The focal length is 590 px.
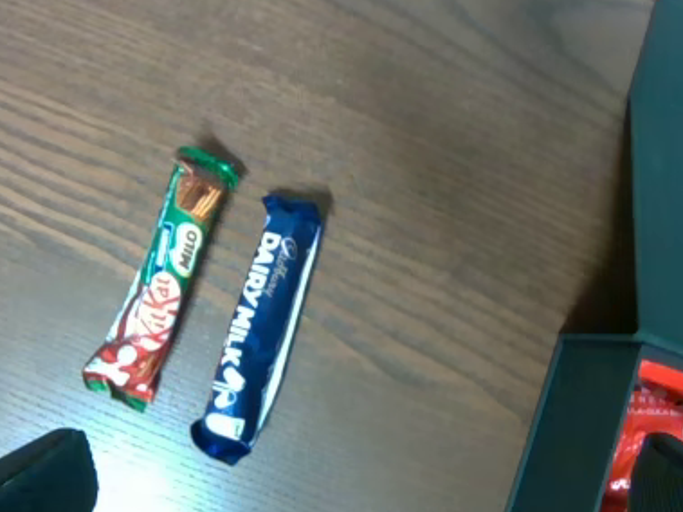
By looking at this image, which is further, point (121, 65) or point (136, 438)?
point (121, 65)

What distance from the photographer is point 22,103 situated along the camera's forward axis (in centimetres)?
33.7

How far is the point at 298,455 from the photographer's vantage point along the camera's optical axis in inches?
12.95

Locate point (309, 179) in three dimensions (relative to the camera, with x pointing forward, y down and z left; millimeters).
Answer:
(346, -45, 19)

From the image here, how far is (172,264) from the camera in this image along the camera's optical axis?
1.011 ft

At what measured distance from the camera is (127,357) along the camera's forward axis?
0.993 feet

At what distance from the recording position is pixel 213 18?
352 millimetres

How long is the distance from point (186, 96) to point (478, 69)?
0.587 feet

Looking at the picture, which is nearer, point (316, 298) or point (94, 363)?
point (94, 363)

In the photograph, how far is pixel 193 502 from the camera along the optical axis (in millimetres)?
322

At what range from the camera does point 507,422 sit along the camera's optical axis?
1.117ft

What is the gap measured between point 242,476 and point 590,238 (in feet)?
0.817

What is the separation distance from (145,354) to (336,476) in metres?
0.125

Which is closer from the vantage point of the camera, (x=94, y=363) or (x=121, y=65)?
(x=94, y=363)

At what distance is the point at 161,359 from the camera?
31.4 cm

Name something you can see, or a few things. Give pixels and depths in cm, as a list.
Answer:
- red-green Milo KitKat bar (159,276): 30.7 cm
- box (570,435): 30.1 cm
- blue Dairy Milk bar (254,323): 30.9 cm

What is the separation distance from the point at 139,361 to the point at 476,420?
19.1cm

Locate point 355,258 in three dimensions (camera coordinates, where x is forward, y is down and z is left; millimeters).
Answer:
(343, 2, -9)
